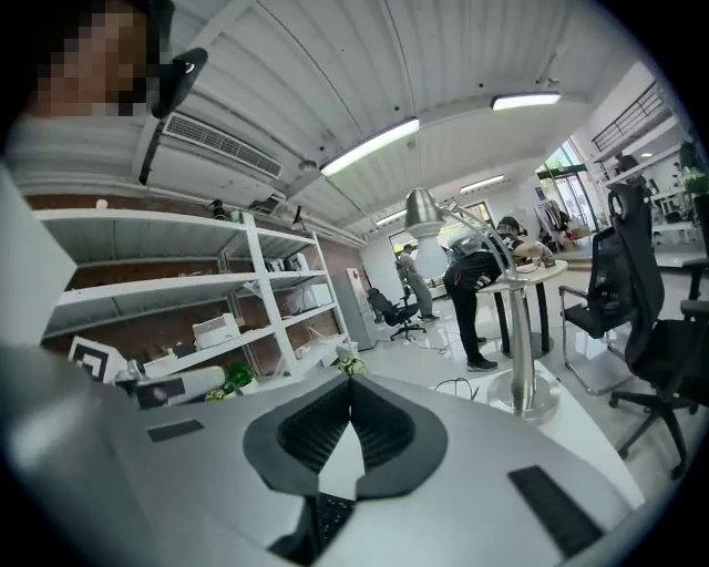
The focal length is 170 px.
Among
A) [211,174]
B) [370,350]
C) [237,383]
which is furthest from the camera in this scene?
[370,350]

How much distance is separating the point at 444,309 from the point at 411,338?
4.740 feet

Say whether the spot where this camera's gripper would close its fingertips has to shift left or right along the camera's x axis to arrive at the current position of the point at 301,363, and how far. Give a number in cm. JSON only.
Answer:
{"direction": "left", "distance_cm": 44.4}

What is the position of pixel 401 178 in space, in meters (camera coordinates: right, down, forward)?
(0.974, -2.204, 2.880)

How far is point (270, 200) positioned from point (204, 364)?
1.996 metres

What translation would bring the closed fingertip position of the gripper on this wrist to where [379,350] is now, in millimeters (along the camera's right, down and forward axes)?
(468, 952, 2618)

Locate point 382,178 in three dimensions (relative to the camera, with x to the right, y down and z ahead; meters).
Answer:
(0.567, -2.068, 2.741)

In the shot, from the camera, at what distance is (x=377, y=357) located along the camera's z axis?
250.6 cm

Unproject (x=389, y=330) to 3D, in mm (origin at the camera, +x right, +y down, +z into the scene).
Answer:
(815, 868, 3569)

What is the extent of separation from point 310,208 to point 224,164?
6.478ft

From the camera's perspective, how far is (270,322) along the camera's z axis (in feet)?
3.906

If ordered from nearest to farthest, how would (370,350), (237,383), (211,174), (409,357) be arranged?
(237,383) → (211,174) → (409,357) → (370,350)

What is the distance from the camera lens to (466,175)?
9.037 ft

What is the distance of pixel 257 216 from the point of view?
81.95 inches

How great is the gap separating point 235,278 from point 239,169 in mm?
1272

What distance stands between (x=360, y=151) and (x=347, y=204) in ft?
6.075

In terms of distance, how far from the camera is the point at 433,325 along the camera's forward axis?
9.651 ft

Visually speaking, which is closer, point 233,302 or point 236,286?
point 236,286

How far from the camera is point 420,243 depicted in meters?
0.227

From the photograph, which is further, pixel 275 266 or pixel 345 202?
pixel 345 202

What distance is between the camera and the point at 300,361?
148.2 centimetres

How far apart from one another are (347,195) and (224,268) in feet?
8.124

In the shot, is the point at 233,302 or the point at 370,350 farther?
the point at 370,350

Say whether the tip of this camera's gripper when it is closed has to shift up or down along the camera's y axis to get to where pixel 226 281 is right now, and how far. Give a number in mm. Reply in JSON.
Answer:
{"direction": "up", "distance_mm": 112}

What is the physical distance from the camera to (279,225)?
2474 millimetres

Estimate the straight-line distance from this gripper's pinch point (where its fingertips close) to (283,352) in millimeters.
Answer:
1266

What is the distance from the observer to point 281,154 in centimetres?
160.9
